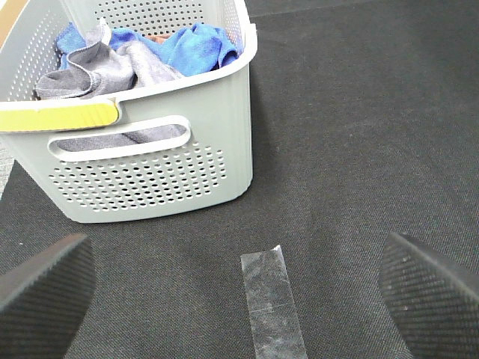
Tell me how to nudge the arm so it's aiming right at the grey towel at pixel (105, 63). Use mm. The offset is 165 millimeters left and 23 millimeters up.
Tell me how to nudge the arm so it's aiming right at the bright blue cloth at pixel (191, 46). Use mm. The offset is 58 millimeters left and 42 millimeters up.
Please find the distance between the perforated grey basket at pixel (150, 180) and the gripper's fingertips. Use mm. Close to 265 millimeters.
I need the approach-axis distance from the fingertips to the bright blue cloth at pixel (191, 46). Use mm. Roughly 430 millimeters.
